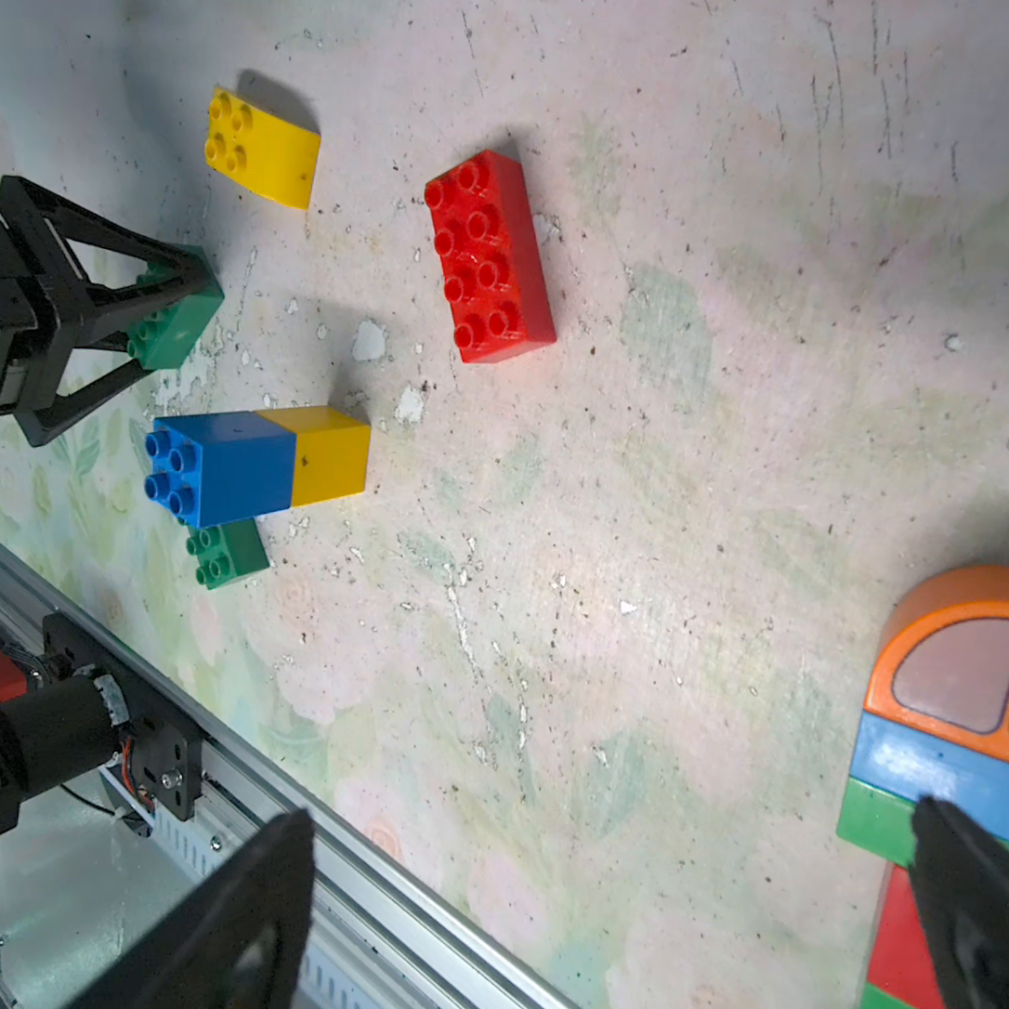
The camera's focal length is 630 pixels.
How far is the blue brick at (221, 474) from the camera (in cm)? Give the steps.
Physical span ≈ 4.2 cm
Edge pixels: (216, 414), (225, 523)
Apparent span = sqrt((225 - 216)^2 + (523 - 414)^2) = 109 px
Depth = focal length * physical span / apparent span = 630 * 4.2 / 109 = 24.3 cm
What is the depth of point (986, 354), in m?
0.173
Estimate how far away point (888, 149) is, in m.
0.178
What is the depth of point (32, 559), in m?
0.517
